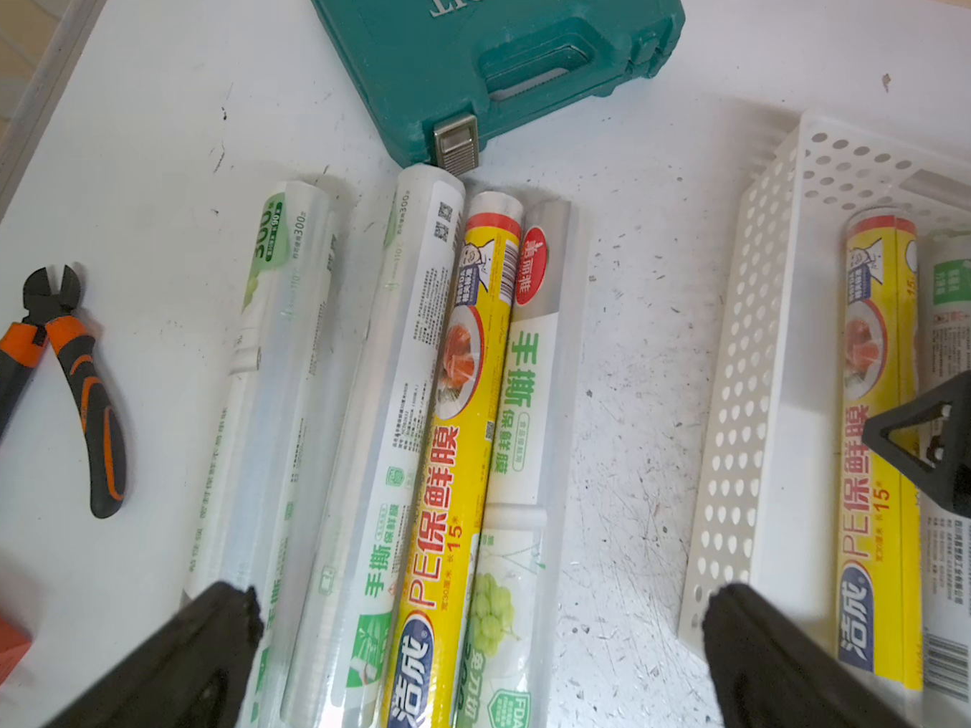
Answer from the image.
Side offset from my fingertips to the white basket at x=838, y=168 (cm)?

Right by 25.0 cm

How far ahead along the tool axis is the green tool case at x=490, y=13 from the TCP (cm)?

~33.9 cm

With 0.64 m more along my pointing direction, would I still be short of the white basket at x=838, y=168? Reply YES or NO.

NO

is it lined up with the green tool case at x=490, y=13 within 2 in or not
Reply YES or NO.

NO

